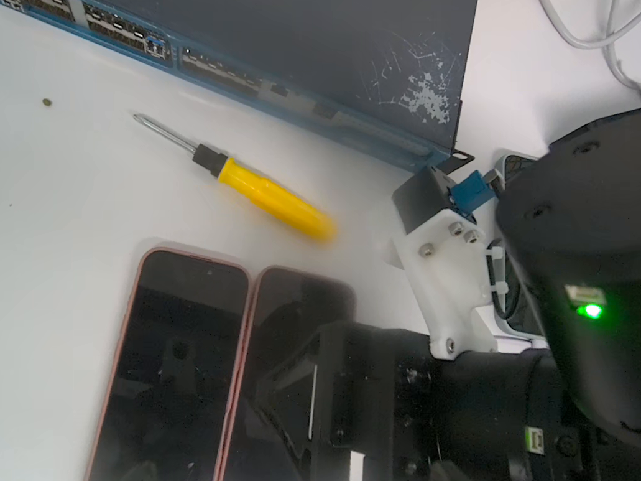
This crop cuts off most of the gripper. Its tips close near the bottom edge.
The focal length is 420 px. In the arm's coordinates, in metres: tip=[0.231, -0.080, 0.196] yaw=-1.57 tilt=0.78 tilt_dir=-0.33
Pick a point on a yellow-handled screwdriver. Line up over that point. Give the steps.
Yellow-handled screwdriver: at (269, 196)
Where the gripper would land: (202, 403)
Error right in the image ≈ 0.039 m
Error up in the image ≈ 0.128 m
Image right, in the arm's axes = (cos(yaw), sin(yaw)) = (cos(-1.57), sin(-1.57)) = (0.001, -1.000)
Image up, in the arm's axes = (-sin(yaw), cos(yaw)) = (1.000, 0.001)
Move = error right · image right + error up · image up = 0.039 · (0.001, -1.000) + 0.128 · (1.000, 0.001) = (0.128, -0.039) m
Goal = tip + move = (0.231, -0.080) + (0.128, -0.039) = (0.359, -0.119) m
Length of the move = √(0.128² + (-0.039)²) = 0.134 m
Lined up before moving (within 0.02 m)? 0.134 ≥ 0.02, so no
